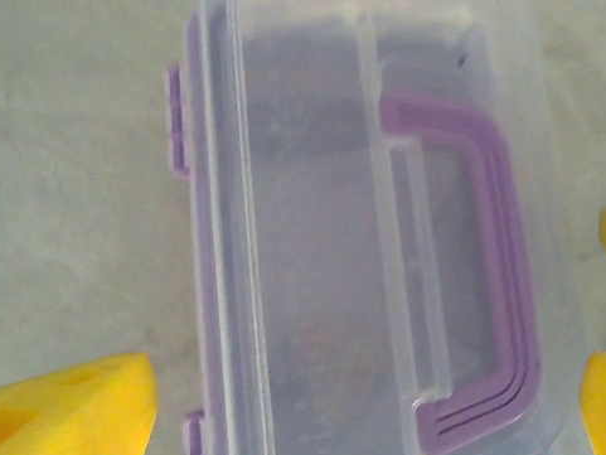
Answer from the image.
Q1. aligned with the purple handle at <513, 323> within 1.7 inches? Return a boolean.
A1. false

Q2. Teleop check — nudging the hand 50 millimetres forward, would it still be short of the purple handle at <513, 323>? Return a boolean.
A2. true

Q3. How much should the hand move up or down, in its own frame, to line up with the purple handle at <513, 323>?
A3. down by 2.5 inches

